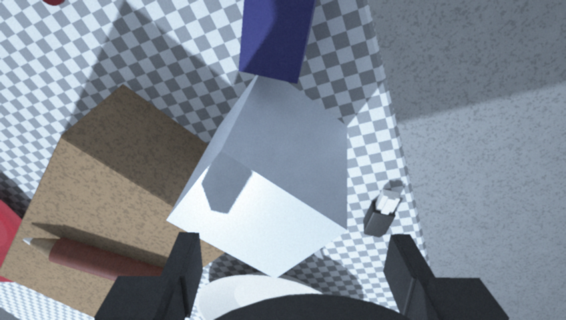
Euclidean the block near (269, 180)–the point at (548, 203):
1.456 m.
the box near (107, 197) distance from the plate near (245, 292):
0.203 m.
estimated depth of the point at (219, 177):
0.134 m.
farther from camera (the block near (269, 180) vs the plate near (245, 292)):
The plate.
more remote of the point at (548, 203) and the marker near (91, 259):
The point at (548, 203).
